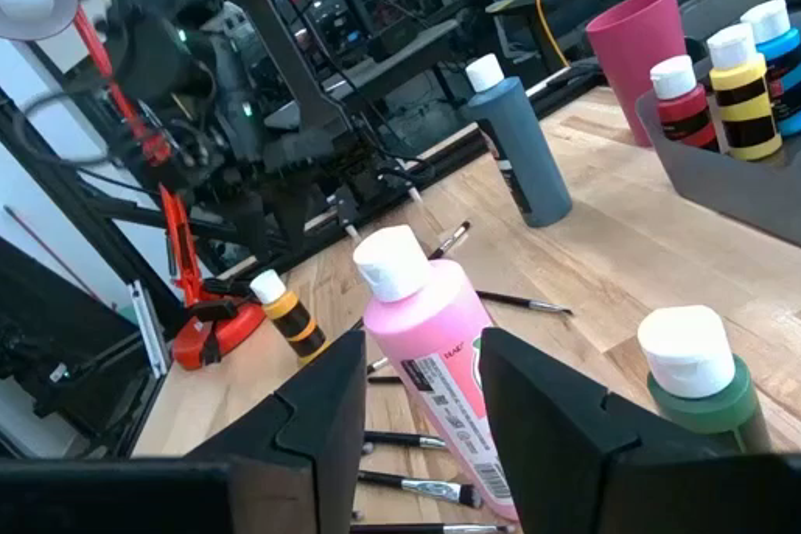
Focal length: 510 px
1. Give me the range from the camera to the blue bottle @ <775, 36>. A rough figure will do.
The depth is 0.38 m.
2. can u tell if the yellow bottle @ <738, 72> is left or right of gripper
That's right.
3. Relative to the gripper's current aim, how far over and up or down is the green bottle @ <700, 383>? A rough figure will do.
Translate 0.10 m to the right and 0.04 m down.
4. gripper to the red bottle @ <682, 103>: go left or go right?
right
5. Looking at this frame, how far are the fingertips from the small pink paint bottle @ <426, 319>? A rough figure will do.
About 0.09 m.
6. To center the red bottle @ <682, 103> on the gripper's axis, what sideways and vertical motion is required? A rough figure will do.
The in-plane displacement from the gripper axis to the red bottle @ <682, 103> amounts to 0.22 m to the right and 0.03 m up.
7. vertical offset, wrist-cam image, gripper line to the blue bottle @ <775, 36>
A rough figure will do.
Target offset 0.08 m up.
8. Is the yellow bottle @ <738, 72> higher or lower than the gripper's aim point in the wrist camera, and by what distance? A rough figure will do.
The yellow bottle @ <738, 72> is 0.06 m up.
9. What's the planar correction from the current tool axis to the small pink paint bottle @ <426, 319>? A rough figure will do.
The alignment correction needed for the small pink paint bottle @ <426, 319> in the tool frame is 0.01 m to the right and 0.04 m down.
